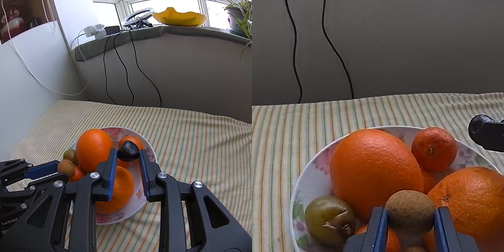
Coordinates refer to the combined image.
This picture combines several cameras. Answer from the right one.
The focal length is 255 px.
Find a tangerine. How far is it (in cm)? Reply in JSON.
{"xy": [434, 148], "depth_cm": 21.0}
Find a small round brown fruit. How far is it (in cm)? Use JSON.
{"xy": [410, 213], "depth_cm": 11.7}
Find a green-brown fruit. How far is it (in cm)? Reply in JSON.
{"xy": [329, 217], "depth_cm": 14.6}
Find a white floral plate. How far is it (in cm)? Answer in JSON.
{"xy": [300, 179], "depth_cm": 18.0}
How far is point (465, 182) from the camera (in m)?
0.16
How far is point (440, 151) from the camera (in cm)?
21.1
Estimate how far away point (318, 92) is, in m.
0.47
